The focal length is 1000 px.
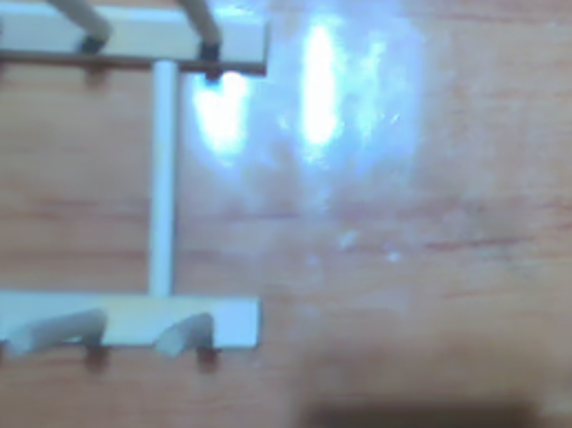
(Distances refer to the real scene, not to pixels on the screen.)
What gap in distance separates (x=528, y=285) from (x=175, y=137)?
157 millimetres

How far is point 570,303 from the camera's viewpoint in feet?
1.33

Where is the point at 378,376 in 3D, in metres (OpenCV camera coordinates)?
(0.038, 0.067, 0.408)

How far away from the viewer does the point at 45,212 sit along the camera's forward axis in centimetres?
41.4

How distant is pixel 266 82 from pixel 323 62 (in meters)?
0.03

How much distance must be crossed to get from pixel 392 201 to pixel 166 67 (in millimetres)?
105

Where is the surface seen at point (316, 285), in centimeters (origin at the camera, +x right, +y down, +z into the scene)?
(1.3, 3.0, 41.0)

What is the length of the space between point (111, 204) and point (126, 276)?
0.100ft

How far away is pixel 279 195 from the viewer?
0.41 metres

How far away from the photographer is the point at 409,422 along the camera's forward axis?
1.336 feet

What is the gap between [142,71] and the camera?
1.356 feet

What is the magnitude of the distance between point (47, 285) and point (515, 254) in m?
0.19

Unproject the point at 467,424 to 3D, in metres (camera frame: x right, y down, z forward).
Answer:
(0.075, 0.087, 0.406)

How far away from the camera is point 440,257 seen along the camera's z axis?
1.340ft

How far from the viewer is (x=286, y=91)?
1.351 ft

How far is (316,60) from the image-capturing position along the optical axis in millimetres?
412

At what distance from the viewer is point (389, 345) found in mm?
408

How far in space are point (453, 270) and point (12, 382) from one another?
0.612 feet
